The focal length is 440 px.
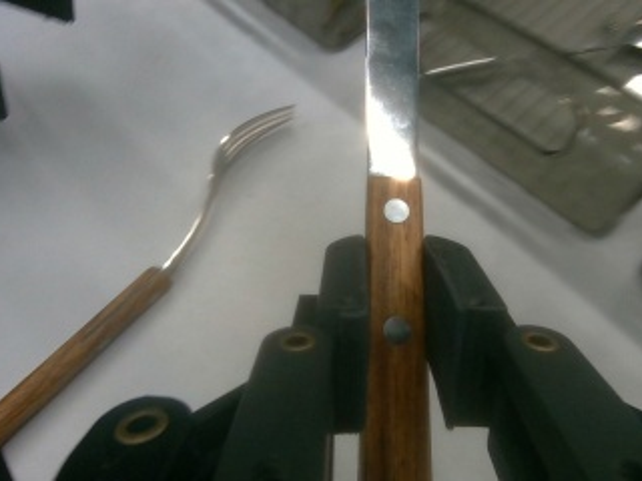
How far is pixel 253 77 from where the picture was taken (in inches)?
10.31

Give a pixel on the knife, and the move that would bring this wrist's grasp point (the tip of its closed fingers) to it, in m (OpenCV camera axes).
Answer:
(392, 151), offset (-0.002, -0.028, -0.020)

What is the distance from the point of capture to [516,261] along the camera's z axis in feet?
0.620

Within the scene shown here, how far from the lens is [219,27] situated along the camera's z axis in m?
0.287

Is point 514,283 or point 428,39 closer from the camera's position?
point 514,283

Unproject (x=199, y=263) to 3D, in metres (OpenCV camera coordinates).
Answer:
(-0.056, 0.011, 0.207)

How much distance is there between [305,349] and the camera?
0.066m

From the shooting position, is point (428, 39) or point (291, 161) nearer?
point (291, 161)

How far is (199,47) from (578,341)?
0.268 metres

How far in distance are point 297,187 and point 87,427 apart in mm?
137

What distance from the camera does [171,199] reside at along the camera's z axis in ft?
0.745

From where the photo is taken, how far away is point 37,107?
0.269m

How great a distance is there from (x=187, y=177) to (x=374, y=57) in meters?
0.157

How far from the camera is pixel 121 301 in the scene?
0.616 ft

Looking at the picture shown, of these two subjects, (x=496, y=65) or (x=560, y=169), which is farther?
(x=496, y=65)

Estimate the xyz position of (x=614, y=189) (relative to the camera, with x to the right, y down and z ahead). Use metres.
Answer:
(0.140, -0.024, 0.197)

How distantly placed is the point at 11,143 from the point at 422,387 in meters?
0.275

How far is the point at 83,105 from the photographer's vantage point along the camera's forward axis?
26.5cm
